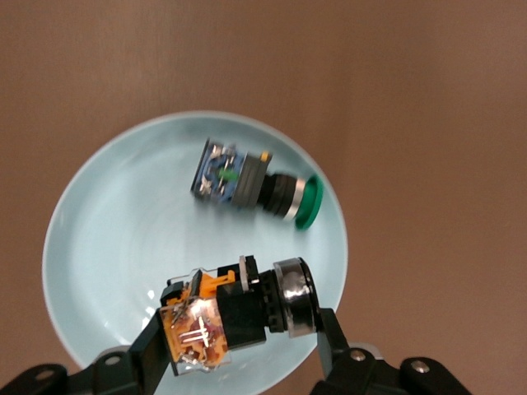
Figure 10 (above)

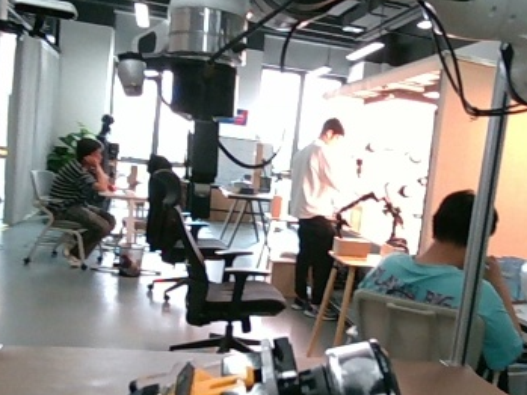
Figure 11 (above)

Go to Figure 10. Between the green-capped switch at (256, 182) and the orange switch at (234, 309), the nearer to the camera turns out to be the orange switch.
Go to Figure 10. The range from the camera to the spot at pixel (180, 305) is 13.6 cm.
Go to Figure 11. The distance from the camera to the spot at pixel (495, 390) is 134.2 cm.
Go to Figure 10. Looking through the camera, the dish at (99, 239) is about 19.9 cm away.
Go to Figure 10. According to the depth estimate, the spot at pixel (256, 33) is 22.2 cm from the camera.
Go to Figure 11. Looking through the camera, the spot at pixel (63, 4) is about 127.1 cm away.
